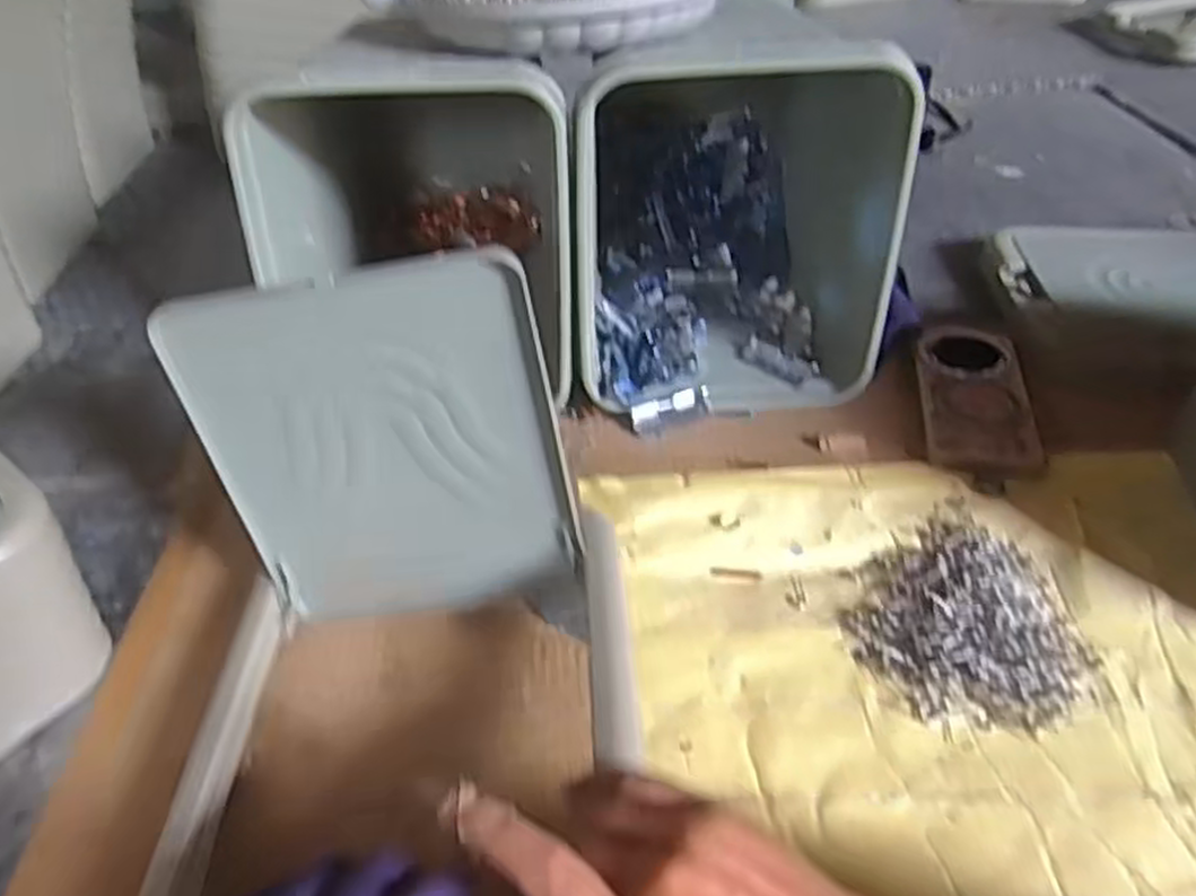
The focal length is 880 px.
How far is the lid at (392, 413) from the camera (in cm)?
45.4
